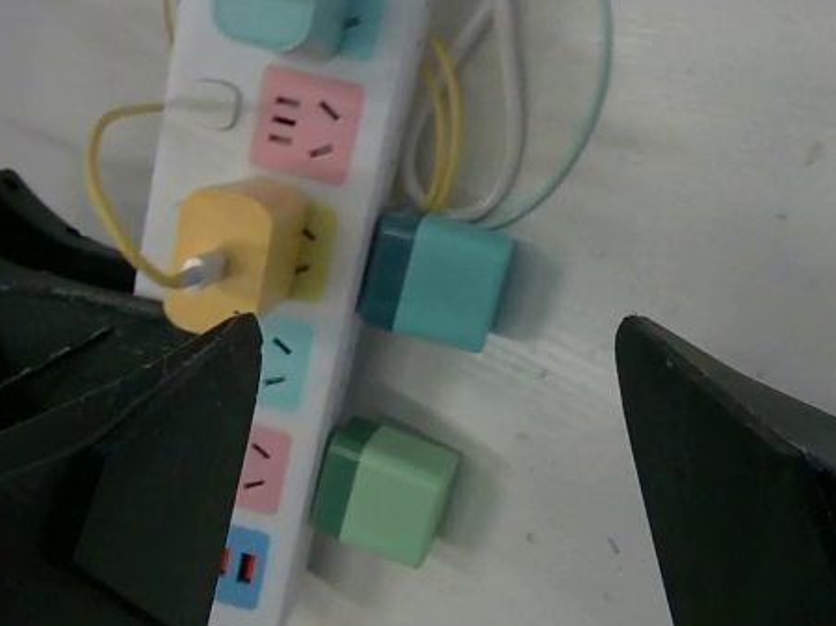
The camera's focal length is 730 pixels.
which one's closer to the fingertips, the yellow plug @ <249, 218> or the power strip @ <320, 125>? yellow plug
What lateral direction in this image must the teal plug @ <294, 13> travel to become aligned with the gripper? right
